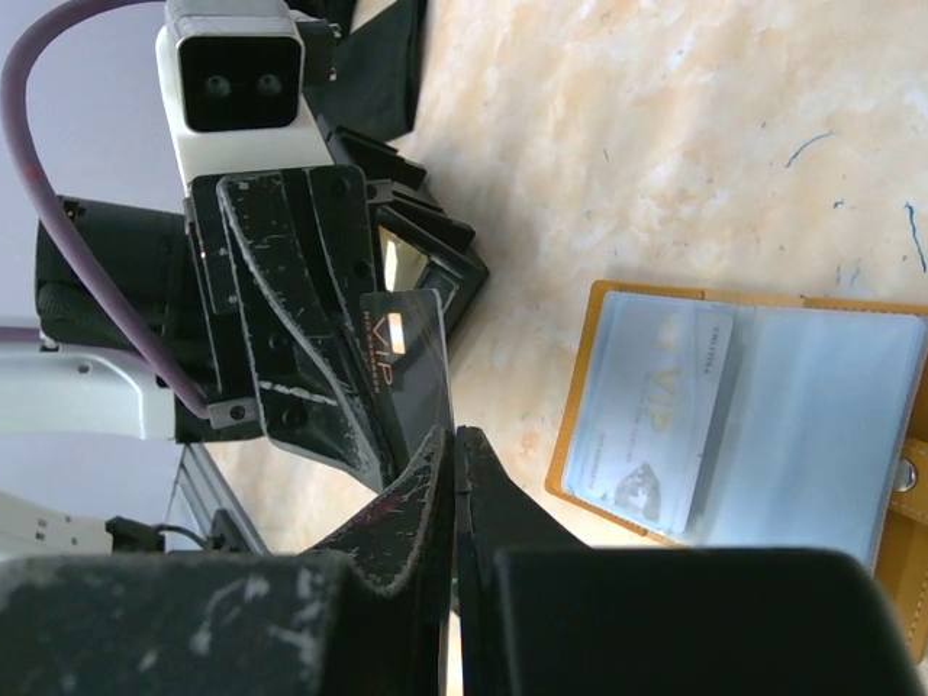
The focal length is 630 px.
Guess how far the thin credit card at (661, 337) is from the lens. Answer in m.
The depth is 0.260m.
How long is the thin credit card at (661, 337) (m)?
0.092m, roughly.
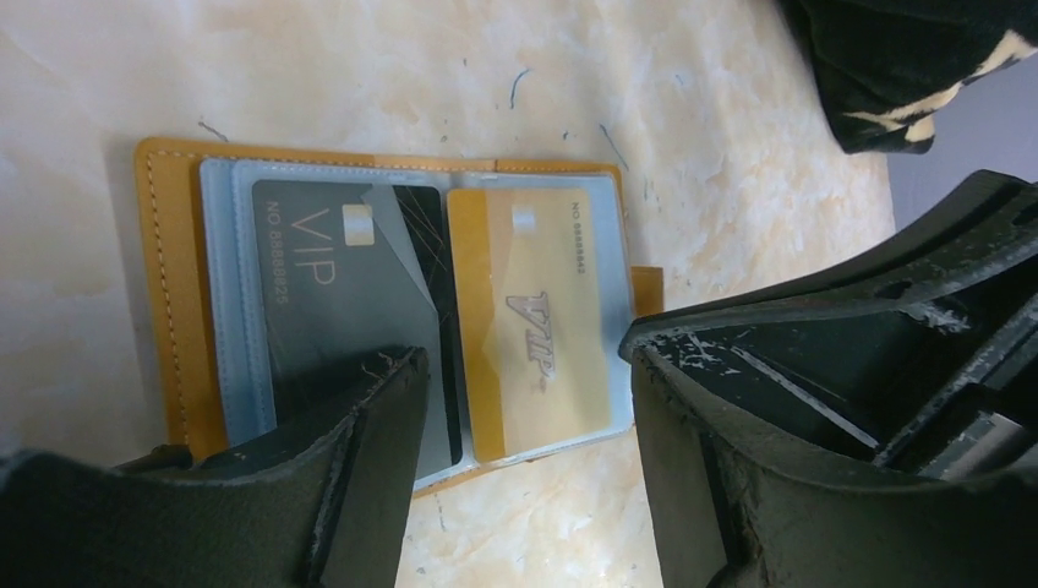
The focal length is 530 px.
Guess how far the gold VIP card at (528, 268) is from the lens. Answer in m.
The depth is 0.174m.
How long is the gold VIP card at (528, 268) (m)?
0.086m, roughly.
